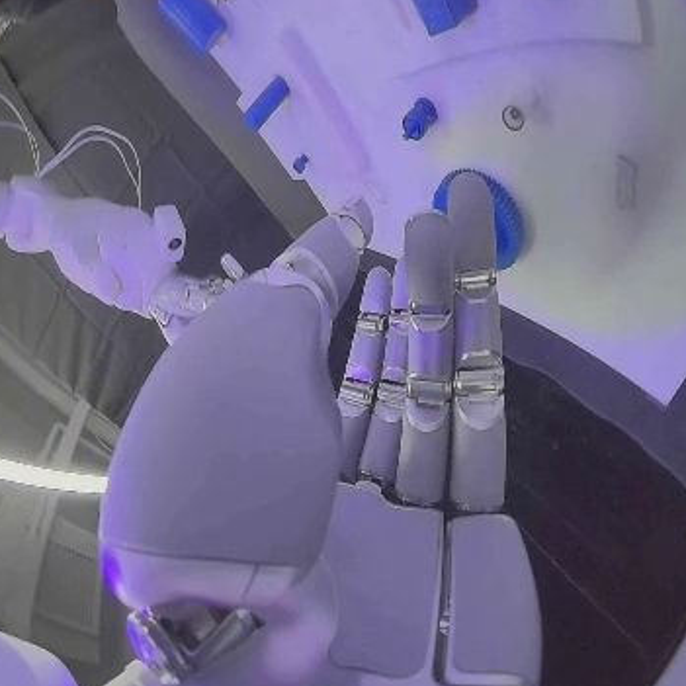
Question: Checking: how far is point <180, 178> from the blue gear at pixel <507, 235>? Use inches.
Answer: 48.6

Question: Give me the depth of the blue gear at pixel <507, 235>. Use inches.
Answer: 5.1

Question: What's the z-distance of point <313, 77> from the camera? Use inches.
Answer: 6.0

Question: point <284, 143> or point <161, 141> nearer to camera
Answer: point <284, 143>

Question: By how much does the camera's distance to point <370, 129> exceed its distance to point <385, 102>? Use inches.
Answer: 1.1

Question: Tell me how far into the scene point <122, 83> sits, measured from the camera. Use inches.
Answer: 26.9

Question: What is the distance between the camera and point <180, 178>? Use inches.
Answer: 36.4

